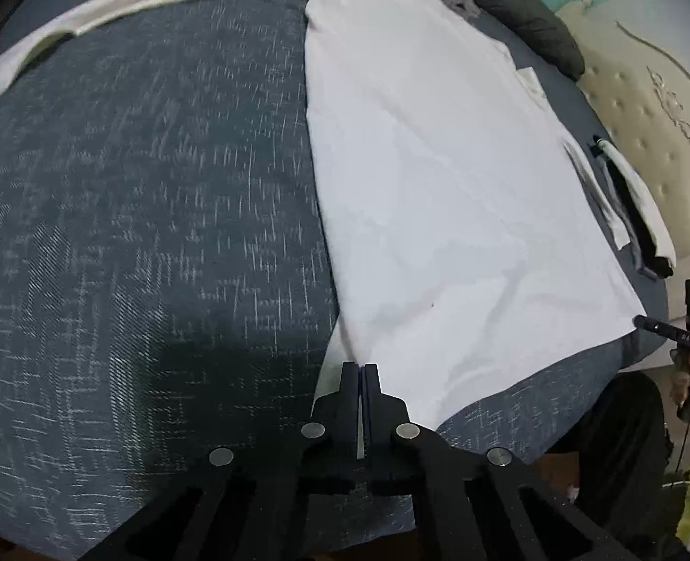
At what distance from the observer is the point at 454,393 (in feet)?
0.501

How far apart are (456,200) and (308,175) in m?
0.109

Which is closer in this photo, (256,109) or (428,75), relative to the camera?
(256,109)

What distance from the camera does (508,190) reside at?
0.239 meters

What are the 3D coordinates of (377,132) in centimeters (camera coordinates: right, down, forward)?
(2.2, -10.1, 18.4)

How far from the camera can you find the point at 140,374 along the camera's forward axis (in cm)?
9.6

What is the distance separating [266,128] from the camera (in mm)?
150

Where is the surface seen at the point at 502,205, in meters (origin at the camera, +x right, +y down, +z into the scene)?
(0.135, -0.066, 0.226)

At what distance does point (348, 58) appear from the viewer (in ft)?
0.645

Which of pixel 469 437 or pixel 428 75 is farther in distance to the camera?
pixel 428 75

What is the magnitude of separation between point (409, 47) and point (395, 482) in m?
0.371

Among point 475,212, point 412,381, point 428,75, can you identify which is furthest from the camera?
point 428,75

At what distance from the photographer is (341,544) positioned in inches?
4.06

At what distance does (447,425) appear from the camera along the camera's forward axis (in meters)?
0.146

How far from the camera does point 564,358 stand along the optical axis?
0.214 meters

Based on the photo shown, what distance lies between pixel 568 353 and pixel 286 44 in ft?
1.208

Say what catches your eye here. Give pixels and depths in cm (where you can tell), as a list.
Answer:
- blue bed cover (139, 205): 11.2 cm
- cream headboard (655, 108)
- black-and-white garment (639, 215)
- white long-sleeved shirt (452, 195): 19.8 cm

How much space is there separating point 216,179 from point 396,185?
106 millimetres
